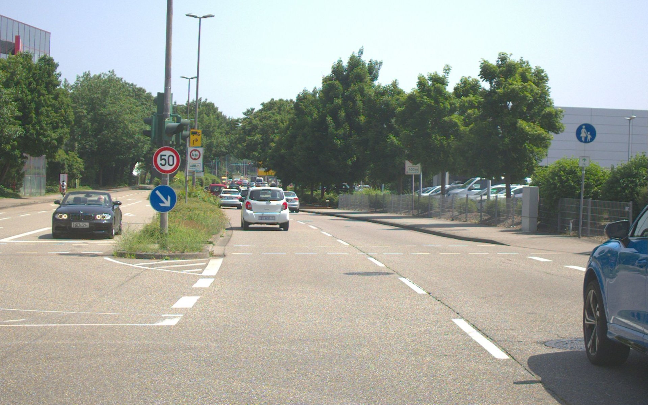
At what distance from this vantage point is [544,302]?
14.7m

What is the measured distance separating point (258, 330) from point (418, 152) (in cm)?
4706

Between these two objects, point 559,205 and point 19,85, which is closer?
point 559,205

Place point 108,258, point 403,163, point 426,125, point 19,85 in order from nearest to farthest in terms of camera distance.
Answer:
point 108,258 → point 426,125 → point 403,163 → point 19,85

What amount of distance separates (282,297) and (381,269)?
5.29 metres

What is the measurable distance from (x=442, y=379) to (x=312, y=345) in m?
2.13

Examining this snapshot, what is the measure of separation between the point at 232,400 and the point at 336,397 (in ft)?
2.41

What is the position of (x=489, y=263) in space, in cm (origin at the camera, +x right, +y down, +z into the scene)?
(323, 125, 2222)

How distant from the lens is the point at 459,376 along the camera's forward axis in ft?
30.0

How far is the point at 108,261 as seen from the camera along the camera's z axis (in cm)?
2240

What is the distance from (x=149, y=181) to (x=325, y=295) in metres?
10.0

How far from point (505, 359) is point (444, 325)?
96.8 inches

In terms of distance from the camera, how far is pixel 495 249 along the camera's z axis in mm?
27503

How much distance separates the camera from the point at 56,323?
12.5m

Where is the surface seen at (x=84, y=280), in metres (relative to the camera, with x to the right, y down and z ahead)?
(-3.71, 1.28, 18.05)

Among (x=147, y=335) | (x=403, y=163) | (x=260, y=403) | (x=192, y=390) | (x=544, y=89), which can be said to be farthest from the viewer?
(x=403, y=163)

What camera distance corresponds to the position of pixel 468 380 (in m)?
8.87

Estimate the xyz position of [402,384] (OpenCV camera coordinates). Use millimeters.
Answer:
(608, 1402, 8774)

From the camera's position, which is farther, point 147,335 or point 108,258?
point 108,258

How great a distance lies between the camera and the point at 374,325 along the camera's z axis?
489 inches

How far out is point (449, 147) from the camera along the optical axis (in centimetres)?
5570

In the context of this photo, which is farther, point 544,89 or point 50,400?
point 544,89

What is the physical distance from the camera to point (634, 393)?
8.37 metres
